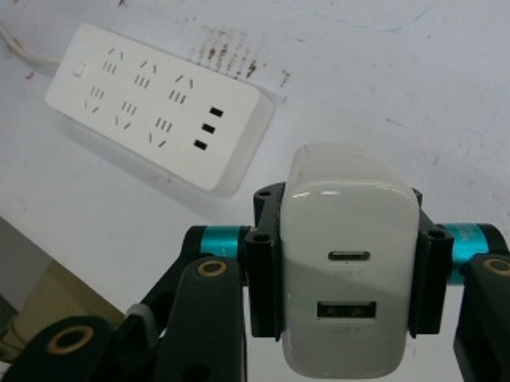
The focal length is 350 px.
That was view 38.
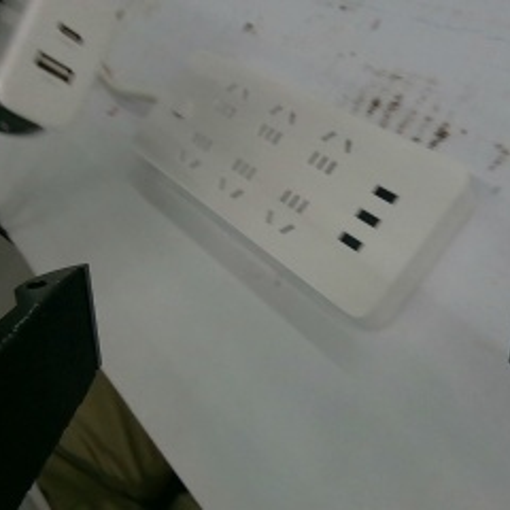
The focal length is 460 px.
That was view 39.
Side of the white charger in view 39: left.
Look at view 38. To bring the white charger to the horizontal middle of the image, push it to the left.
